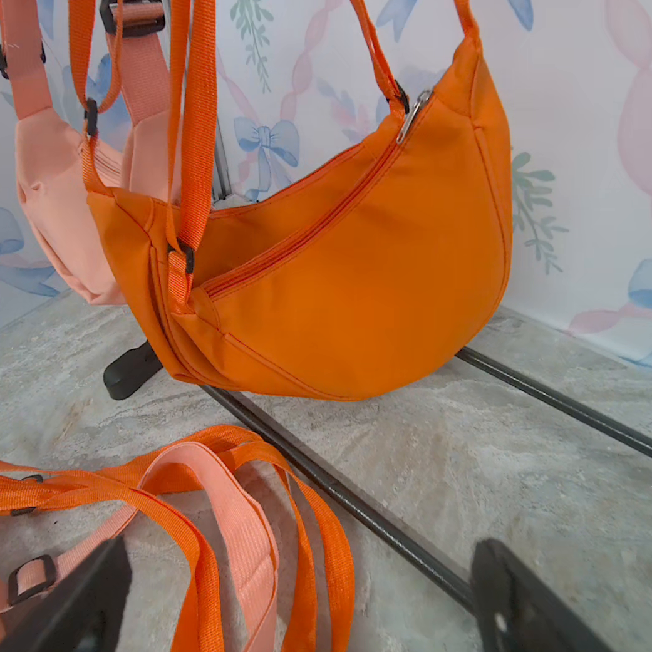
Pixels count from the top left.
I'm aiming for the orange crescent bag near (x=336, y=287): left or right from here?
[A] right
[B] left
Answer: A
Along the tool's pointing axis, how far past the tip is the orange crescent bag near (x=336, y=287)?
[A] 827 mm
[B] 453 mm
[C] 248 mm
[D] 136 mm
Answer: C
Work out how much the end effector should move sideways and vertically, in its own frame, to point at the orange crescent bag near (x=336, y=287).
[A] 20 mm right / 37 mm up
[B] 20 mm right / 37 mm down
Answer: B
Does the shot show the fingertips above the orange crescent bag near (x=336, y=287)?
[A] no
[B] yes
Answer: A
